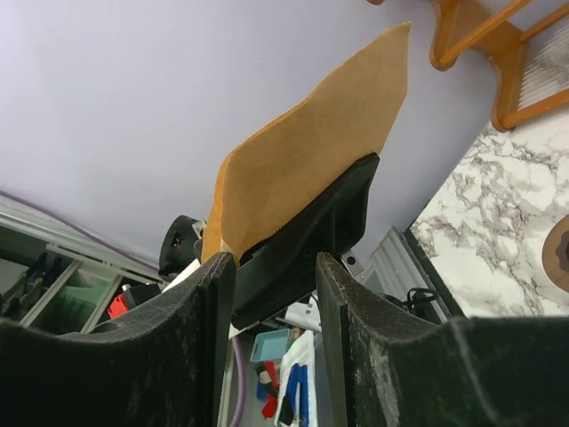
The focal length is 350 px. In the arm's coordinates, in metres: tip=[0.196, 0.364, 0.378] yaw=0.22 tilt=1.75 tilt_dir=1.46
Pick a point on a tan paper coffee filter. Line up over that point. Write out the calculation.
Tan paper coffee filter: pixel (287, 164)
Going straight down, the gripper lands: right of the picture
Offset right in the picture ≈ 0.034 m (measured in the arm's xy plane; from this camera angle, the point appears left of the landing spot)
Offset up in the picture ≈ 0.026 m
Picture right, in the arm's axes = (cos(yaw), sin(yaw)) = (cos(0.22), sin(0.22)) = (0.976, 0.218)
Picture up, in the arm's axes = (-sin(yaw), cos(yaw)) = (-0.218, 0.976)
Move = offset right × picture right + offset up × picture up = 0.034 × (0.976, 0.218) + 0.026 × (-0.218, 0.976) = (0.028, 0.033) m
New position = tip + move = (0.196, 0.364) + (0.028, 0.033) = (0.224, 0.397) m
Length of the move = √(0.028² + 0.033²) = 0.043 m
Already lined up (within 0.02 m)? 0.043 ≥ 0.02, so no
